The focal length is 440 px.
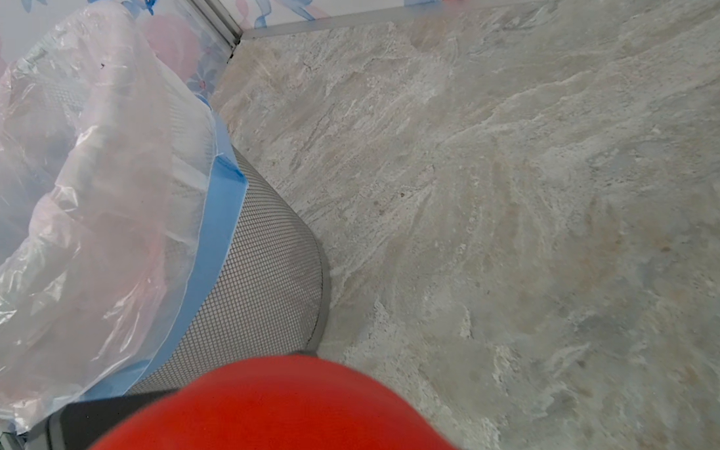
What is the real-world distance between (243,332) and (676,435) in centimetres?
28.4

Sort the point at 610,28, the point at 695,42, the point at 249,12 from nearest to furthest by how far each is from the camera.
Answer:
the point at 695,42 < the point at 610,28 < the point at 249,12

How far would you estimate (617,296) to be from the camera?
34.3 cm

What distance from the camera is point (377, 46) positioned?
582 mm

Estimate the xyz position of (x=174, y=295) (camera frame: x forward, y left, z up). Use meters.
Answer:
(0.257, 0.115, -0.040)

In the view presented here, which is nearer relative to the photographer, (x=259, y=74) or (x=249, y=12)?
(x=259, y=74)

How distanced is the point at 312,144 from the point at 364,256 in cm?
17.8

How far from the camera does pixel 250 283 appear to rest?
33.3 cm

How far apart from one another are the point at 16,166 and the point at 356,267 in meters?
0.328

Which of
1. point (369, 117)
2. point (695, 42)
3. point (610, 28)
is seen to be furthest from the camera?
point (369, 117)

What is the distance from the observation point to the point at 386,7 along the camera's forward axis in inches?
24.56

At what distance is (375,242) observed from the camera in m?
0.453

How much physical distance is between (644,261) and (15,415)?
0.425 m

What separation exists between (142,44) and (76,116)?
0.595 feet

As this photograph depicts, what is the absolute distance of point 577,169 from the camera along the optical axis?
0.395 m

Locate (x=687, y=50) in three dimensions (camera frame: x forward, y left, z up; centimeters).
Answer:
(39.9, -25.8, 13.1)

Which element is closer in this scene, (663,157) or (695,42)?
(663,157)

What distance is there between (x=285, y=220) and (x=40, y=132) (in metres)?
0.238

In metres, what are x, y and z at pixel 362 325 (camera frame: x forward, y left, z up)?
(0.419, 0.001, -0.088)

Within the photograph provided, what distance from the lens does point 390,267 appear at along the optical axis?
43.3 centimetres

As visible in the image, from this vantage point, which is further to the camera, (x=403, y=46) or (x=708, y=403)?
(x=403, y=46)

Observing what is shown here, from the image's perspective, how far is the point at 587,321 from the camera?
1.130 ft

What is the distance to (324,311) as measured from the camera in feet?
1.423
